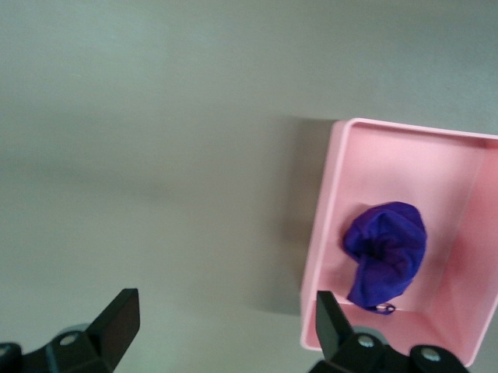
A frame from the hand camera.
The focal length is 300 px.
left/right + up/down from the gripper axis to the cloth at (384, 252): right 21 centimetres; down 7 centimetres
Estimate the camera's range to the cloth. 43 centimetres
